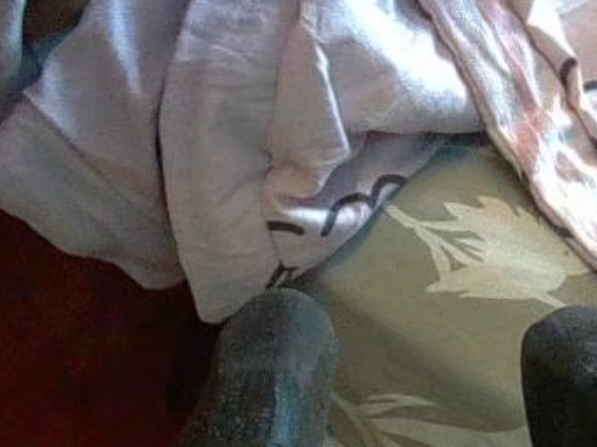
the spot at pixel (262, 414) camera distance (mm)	68
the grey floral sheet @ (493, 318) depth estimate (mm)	322
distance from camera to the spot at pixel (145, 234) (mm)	349
